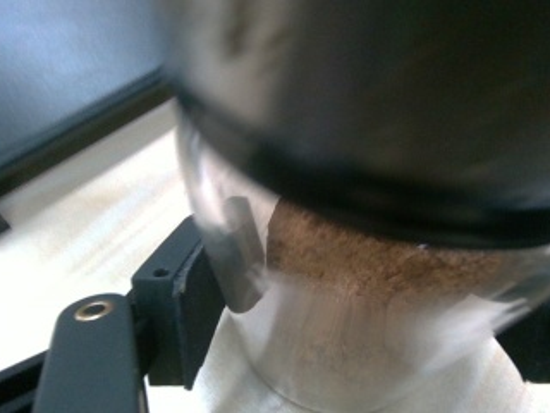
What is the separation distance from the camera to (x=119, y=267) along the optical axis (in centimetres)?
13.2

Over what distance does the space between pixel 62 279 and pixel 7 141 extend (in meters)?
0.06

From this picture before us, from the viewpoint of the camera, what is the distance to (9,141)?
153mm

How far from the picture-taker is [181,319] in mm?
73

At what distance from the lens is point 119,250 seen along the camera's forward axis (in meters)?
0.14

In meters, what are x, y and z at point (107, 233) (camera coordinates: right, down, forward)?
(-0.060, 0.010, 0.140)

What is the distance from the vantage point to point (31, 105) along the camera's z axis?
0.543 ft

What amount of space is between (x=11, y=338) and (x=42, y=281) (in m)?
0.02

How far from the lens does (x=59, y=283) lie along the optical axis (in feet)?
0.43

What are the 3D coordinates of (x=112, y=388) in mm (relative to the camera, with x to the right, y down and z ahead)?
(-22, 25, 53)

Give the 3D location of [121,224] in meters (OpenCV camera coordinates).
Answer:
(-0.056, 0.007, 0.143)

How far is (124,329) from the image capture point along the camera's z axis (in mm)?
63

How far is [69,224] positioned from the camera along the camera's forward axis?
5.65 inches

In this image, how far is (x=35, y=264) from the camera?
13.5 cm
